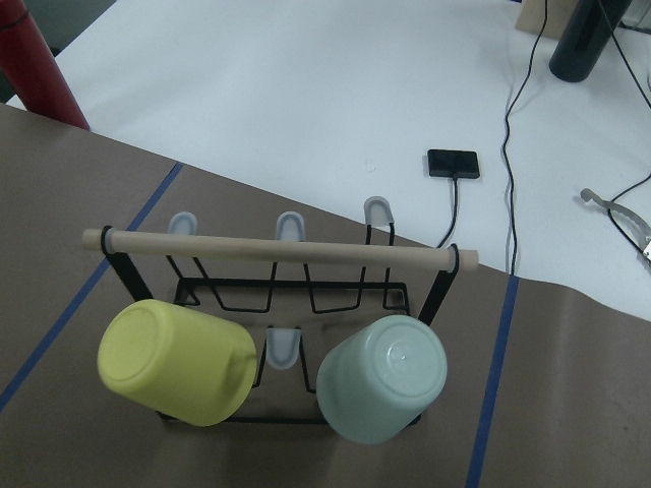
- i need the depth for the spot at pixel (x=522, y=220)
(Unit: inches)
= 25.9
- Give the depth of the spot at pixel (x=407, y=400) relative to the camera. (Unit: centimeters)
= 27.6
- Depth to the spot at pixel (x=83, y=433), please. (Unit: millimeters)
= 403
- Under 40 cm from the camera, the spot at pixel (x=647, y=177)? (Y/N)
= N
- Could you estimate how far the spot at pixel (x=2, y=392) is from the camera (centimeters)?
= 41.9
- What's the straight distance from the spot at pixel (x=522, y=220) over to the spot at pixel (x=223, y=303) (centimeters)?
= 43.2
